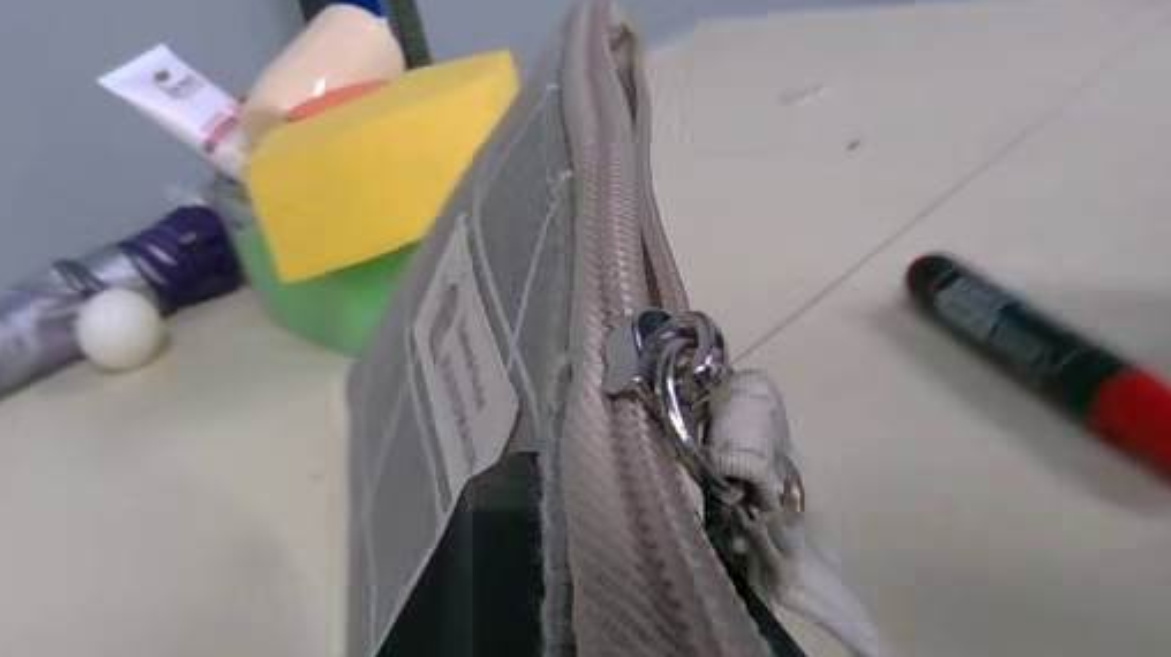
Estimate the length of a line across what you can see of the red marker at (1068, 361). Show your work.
Actual size ≈ 2.0 cm
Endpoints: (1044, 401), (1084, 336)
Size in pixels = √((1084 − 1044)² + (401 − 336)²) = 76 px
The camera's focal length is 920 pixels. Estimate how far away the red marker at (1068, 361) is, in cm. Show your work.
Distance from the camera = focal length × actual size / size in pixels = 920 × 2.0 / 76 = 24.2 cm
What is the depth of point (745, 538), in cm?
7.2
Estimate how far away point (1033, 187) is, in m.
0.364
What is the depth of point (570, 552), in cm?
6.7
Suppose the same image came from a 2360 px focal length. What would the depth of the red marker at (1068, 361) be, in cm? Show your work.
Distance from the camera = focal length × actual size / size in pixels = 2360 × 2.0 / 76 = 62.1 cm
